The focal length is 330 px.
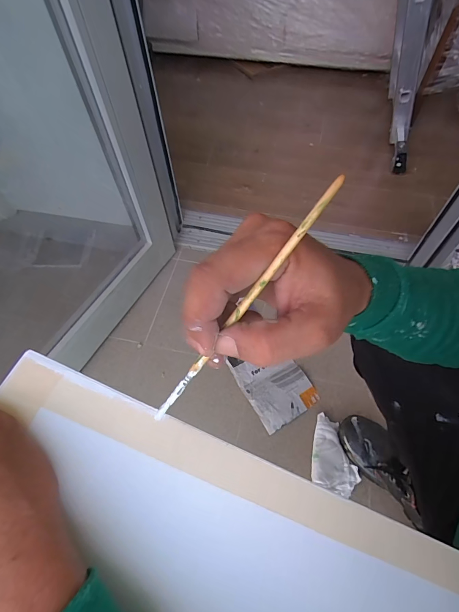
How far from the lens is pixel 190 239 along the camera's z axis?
1.095 m

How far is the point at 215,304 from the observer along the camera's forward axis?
166 millimetres

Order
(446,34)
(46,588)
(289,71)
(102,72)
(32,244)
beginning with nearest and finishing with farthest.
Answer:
(46,588) → (102,72) → (446,34) → (32,244) → (289,71)

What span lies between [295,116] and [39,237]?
42.74 inches

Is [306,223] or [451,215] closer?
[306,223]

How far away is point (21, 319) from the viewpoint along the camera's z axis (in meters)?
0.961

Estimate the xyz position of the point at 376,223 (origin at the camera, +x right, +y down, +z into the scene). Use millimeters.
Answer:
(475, -266, 1037)

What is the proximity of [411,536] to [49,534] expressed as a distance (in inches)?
9.28

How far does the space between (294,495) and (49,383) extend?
173mm

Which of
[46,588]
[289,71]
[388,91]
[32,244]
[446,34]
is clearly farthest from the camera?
[289,71]

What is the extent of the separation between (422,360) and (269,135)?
1.202 meters

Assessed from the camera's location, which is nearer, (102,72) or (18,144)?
(102,72)

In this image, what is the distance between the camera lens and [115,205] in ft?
3.168

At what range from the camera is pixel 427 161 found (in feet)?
3.915

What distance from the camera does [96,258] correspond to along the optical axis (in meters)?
1.011

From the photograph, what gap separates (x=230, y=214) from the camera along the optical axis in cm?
110.9

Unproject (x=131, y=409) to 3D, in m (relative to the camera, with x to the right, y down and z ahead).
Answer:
(-0.062, 0.065, 0.209)

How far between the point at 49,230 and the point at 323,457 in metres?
1.073

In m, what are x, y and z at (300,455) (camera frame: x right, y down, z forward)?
(0.165, 0.347, 0.761)

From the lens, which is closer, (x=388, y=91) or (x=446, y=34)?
(x=446, y=34)

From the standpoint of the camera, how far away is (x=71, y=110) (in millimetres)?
717

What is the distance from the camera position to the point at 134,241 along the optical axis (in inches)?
41.30

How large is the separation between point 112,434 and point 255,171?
44.92 inches
